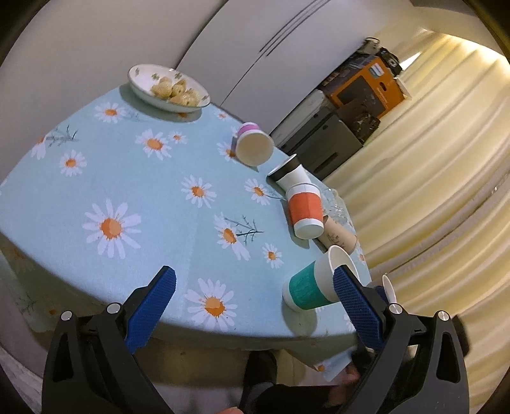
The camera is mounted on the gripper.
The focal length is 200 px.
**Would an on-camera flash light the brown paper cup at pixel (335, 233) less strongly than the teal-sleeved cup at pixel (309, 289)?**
Yes.

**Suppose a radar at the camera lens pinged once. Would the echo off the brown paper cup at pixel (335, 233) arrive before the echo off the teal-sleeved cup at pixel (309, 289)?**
No.

